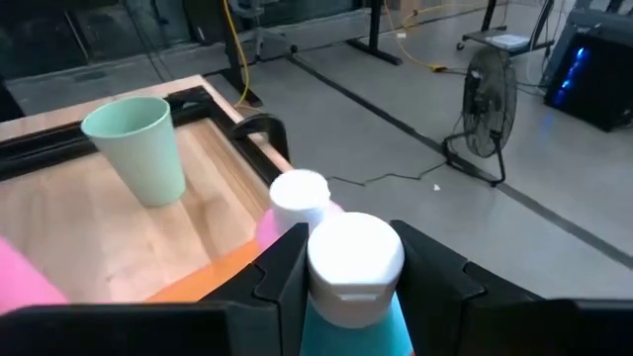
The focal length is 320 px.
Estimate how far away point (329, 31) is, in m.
3.537
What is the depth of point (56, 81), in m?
2.683
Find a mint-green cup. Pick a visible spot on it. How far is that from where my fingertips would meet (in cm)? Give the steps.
Where the fingertips would meet: pixel (353, 232), depth: about 10.9 cm
Mint-green cup: pixel (143, 164), depth: about 32.5 cm
Forward = object depth - fingertip depth = 32.5 - 10.9 = 21.6 cm
Right of the fingertips: about -19.3 cm
Down from the fingertips: about -3.2 cm
Total distance = sqrt(forward^2 + right^2 + down^2) = sqrt(21.6^2 + (-19.3)^2 + (-3.2)^2) = 29.1 cm
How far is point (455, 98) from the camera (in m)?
2.361
